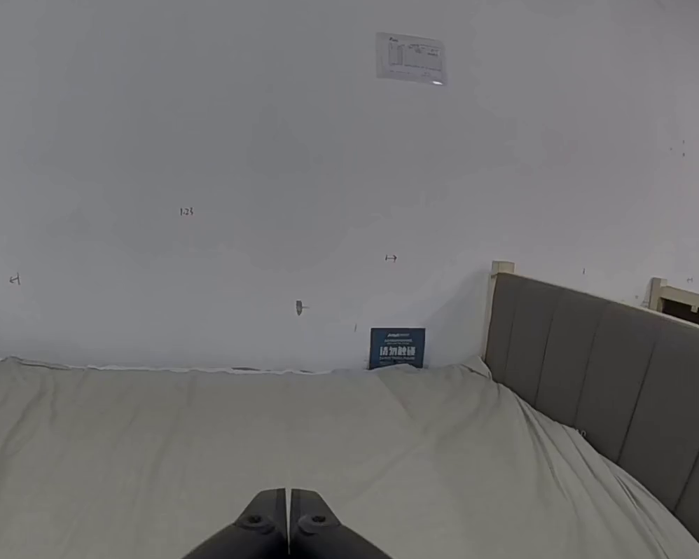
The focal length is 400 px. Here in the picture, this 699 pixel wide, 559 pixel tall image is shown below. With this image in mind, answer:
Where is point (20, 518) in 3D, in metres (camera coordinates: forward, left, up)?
(0.359, 0.463, -0.335)

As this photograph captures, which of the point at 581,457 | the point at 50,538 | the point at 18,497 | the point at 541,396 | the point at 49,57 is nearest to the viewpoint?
the point at 50,538

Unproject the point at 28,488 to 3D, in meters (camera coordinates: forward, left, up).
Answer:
(0.426, 0.503, -0.325)

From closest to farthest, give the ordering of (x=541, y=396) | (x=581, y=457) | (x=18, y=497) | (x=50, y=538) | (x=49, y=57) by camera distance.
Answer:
(x=50, y=538) < (x=18, y=497) < (x=581, y=457) < (x=541, y=396) < (x=49, y=57)

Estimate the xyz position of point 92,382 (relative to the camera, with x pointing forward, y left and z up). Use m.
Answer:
(0.886, 0.685, -0.266)

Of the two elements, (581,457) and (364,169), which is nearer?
(581,457)

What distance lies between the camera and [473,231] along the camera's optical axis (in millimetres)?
1246

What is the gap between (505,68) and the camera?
1.20 m

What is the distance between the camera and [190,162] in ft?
3.58

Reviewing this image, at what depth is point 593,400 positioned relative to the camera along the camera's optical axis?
2.183 ft

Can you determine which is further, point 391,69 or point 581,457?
point 391,69

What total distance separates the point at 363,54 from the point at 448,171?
1.478 feet

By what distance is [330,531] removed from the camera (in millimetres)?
79

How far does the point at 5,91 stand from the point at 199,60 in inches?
28.94

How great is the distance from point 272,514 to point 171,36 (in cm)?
135.8

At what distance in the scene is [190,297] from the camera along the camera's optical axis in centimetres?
113.3

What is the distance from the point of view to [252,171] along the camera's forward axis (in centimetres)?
112.3

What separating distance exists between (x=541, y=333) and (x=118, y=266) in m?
1.20

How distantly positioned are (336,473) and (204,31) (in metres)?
1.26

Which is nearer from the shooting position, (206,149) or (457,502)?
(457,502)

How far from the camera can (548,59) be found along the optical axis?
3.996ft

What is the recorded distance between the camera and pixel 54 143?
1004 mm

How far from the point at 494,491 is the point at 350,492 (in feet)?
0.77
